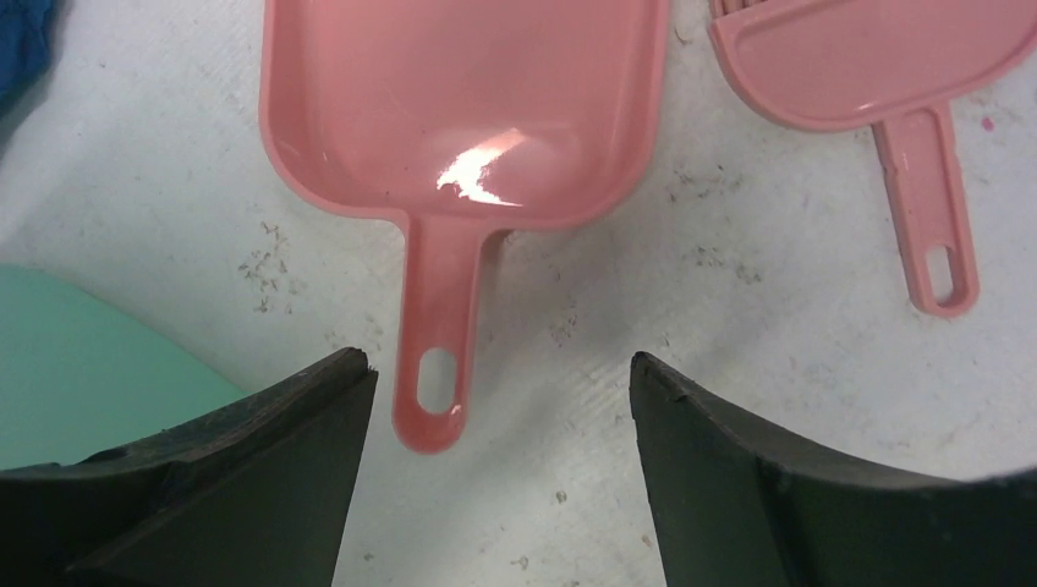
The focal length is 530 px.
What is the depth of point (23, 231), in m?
0.228
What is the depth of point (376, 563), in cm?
24.3
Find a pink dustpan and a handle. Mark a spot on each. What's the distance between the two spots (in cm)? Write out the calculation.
Pink dustpan: pixel (459, 113), depth ≈ 20.6 cm
Handle: pixel (912, 135), depth ≈ 19.5 cm
Difference across the image ≈ 17.1 cm
Depth difference = 20.6 − 19.5 = 1.1 cm
Straight-line distance = √(difference across the image² + depth difference²) = √(17.1² + 1.1²) = 17.1 cm
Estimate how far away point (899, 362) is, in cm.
21.1
